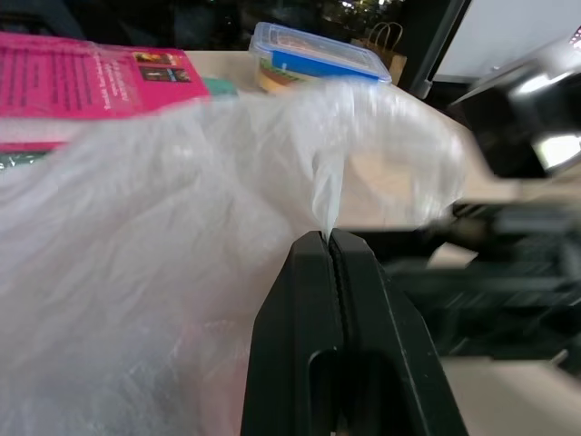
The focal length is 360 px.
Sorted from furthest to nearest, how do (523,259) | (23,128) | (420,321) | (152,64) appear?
1. (152,64)
2. (23,128)
3. (523,259)
4. (420,321)

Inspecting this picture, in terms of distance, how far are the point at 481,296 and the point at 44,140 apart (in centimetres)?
31.6

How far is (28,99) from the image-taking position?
282 millimetres

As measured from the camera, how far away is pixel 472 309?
8.8cm

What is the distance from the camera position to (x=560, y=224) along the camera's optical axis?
10.2 centimetres

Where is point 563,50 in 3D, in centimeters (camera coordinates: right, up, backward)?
(8.3, 5.1, -10.7)

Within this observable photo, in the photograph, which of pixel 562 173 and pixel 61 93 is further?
pixel 61 93

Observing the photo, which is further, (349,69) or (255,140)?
(349,69)

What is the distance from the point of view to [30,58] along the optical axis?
1.092 ft

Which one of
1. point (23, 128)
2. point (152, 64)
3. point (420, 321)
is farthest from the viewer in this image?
point (152, 64)

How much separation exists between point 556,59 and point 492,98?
19 millimetres

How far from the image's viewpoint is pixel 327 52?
529mm

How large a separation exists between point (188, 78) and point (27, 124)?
17.4 cm

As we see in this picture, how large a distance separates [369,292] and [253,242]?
0.052 meters

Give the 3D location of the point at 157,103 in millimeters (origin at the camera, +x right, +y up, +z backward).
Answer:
(-125, 109, -335)

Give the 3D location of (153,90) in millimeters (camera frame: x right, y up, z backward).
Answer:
(-135, 128, -352)

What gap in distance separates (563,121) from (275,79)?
45.6 centimetres

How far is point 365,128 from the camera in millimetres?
123

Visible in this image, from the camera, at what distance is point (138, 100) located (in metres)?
0.331

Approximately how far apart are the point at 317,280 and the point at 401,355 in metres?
0.020

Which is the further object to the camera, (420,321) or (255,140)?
(255,140)

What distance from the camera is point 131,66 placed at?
380 mm

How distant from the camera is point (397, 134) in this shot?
4.94 inches
